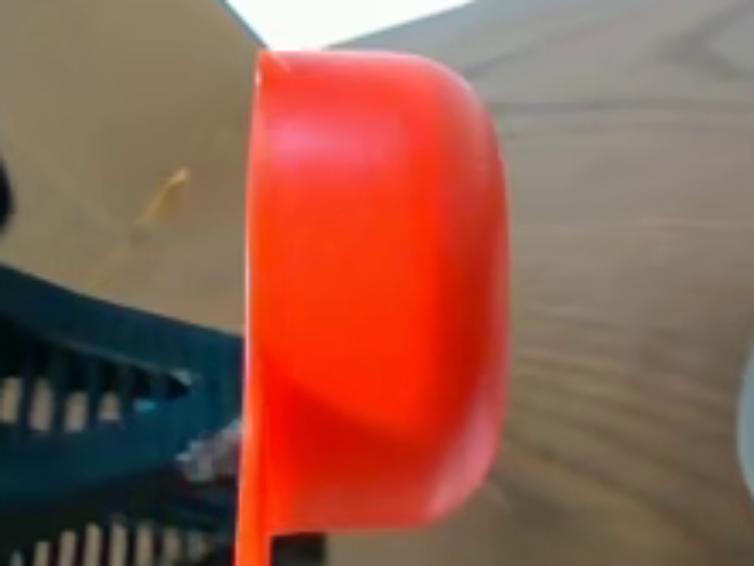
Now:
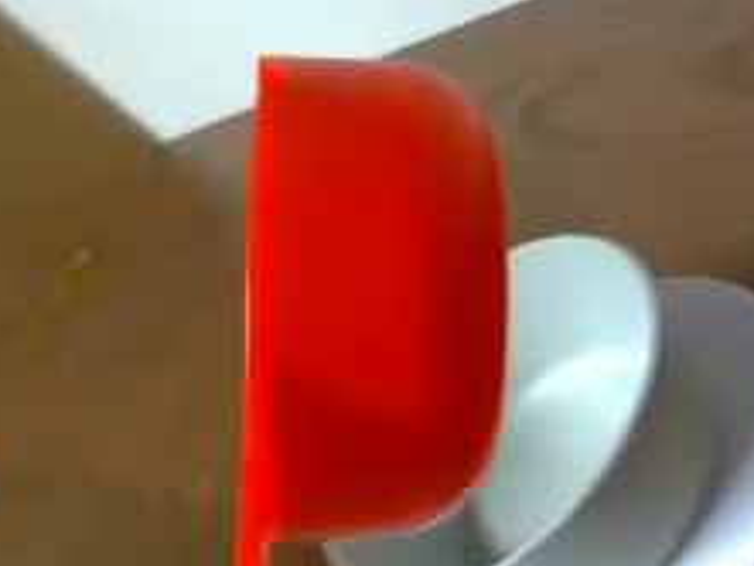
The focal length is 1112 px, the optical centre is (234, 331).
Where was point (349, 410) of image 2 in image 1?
moved
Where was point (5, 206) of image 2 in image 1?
[101, 108]
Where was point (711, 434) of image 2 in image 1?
out of view
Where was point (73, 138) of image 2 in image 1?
[183, 41]
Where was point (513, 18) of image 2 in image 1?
out of view
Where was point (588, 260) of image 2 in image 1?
out of view
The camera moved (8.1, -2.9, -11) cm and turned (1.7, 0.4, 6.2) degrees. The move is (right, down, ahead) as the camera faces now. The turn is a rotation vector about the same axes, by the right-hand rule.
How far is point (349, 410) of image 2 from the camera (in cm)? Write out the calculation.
In image 1: it moved, so can't triangulate
Depth ≈ 9.3 cm
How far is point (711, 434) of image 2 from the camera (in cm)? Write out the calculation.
In image 1: out of view, so can't triangulate
Depth ≈ 29.3 cm
